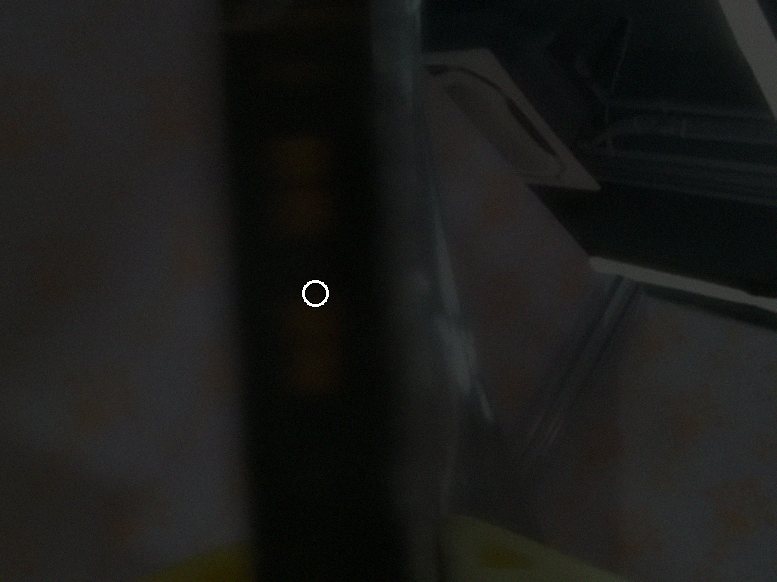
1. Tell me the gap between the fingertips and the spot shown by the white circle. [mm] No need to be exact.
The gap is 46 millimeters.
